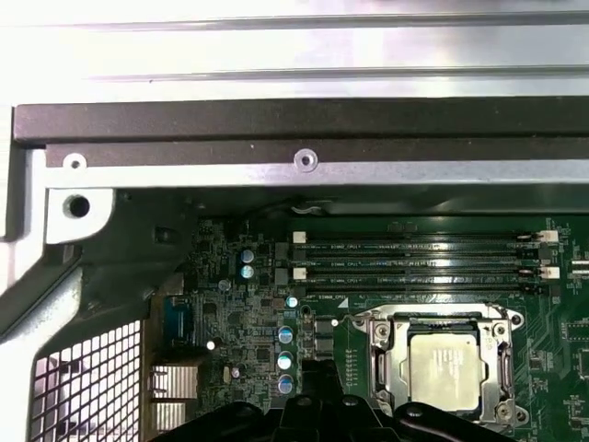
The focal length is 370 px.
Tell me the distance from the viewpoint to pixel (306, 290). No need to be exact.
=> around 8 in
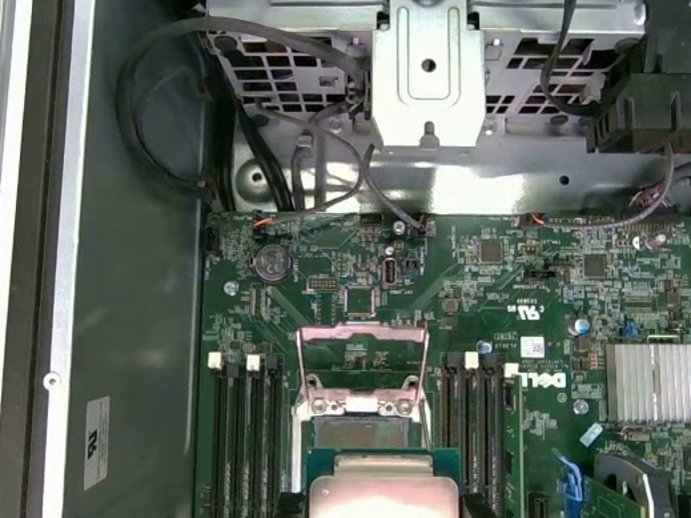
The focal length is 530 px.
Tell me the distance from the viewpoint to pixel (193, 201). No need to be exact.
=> around 11 in
